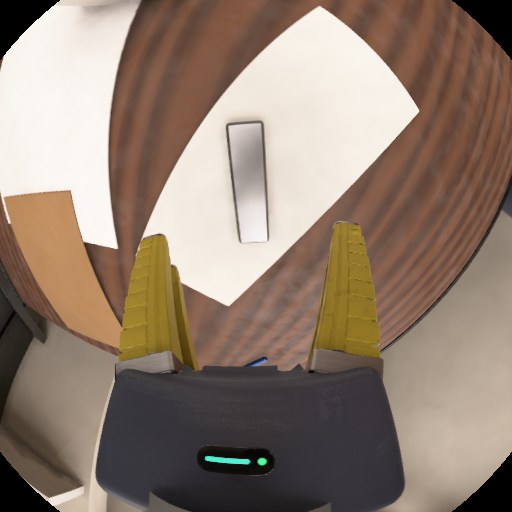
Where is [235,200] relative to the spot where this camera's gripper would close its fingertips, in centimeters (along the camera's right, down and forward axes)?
(-1.6, -5.1, 4.1)

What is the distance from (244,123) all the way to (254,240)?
0.12 metres

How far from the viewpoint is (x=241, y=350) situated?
391 millimetres

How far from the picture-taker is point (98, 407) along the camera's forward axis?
48.9cm

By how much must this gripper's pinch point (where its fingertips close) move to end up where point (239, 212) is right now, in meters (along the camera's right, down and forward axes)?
(-0.012, -0.040, 0.048)

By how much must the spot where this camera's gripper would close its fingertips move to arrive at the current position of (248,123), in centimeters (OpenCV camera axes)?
(-0.2, -11.2, -0.3)

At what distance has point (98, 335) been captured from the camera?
389 millimetres

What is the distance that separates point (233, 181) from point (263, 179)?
0.094ft

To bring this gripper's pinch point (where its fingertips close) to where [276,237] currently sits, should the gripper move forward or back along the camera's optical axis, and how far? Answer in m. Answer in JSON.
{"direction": "forward", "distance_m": 0.075}

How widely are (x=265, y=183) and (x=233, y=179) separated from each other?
0.03 metres

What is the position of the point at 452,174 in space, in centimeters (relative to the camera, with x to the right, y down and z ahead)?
(28.6, -11.9, 16.0)

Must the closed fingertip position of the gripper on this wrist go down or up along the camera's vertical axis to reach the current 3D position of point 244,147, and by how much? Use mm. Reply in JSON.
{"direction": "up", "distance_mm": 93}

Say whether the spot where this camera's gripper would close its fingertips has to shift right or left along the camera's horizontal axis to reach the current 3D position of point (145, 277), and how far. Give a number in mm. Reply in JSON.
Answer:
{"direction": "left", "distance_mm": 55}

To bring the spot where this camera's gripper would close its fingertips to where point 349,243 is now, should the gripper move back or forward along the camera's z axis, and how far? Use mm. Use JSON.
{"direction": "back", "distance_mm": 42}

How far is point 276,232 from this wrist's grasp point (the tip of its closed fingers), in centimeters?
8.0

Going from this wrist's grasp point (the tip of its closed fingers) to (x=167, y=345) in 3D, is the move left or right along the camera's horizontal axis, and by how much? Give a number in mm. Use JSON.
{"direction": "left", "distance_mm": 28}

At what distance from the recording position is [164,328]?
68mm

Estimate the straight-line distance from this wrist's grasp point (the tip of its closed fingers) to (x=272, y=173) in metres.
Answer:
0.09

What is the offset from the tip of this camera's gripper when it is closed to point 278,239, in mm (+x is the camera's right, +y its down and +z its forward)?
(31, -14, 77)

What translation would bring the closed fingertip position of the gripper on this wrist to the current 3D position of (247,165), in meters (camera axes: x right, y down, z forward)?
(-0.003, -0.079, 0.020)
